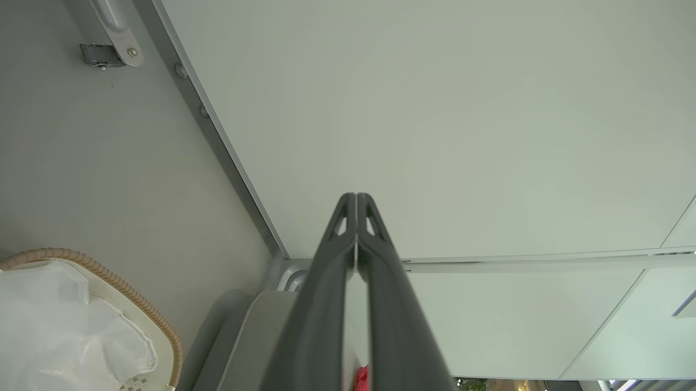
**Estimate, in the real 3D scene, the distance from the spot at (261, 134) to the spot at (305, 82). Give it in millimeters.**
About 176 mm.

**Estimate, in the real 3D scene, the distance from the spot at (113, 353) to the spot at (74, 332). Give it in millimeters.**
About 66 mm.

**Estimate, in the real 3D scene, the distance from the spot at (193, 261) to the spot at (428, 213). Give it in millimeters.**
About 606 mm.

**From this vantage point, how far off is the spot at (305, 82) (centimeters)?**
About 54 cm.

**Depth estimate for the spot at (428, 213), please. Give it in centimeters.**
About 73 cm.

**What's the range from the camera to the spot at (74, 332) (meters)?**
About 0.33 m.

